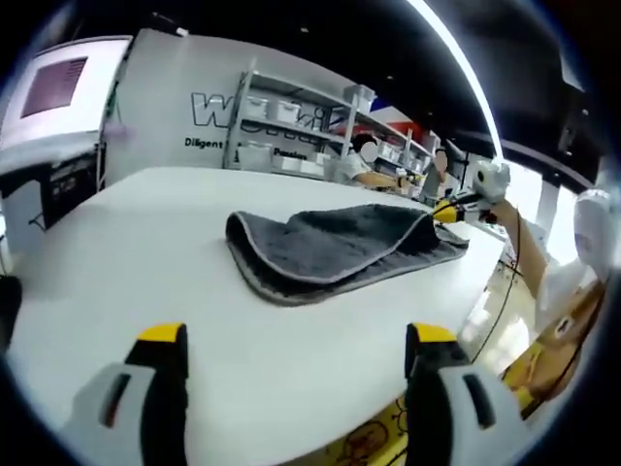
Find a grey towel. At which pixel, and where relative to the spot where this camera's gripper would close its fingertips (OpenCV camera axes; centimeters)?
[325, 248], offset (2.8, -3.1, 13.6)

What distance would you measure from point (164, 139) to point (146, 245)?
2606 millimetres

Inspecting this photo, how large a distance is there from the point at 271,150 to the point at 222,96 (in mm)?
1084

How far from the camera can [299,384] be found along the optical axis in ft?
0.33

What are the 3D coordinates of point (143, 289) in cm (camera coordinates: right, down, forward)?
(-14.9, 5.2, 13.7)

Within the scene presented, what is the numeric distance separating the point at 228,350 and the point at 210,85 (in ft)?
9.61

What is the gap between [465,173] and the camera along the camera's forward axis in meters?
1.65

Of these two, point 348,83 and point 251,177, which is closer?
point 251,177

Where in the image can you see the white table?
(116,252)

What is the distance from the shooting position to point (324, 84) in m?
2.69

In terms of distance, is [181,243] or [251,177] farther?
[251,177]

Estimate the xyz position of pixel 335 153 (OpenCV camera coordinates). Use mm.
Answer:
(494, -1328, 3235)

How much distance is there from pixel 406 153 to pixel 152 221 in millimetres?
4050

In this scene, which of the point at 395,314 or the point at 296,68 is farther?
the point at 296,68

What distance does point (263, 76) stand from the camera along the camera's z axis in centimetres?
176.4

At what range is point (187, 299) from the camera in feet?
0.49

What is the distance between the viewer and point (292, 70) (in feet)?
7.68

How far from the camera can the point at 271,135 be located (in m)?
2.65

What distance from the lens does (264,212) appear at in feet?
1.42
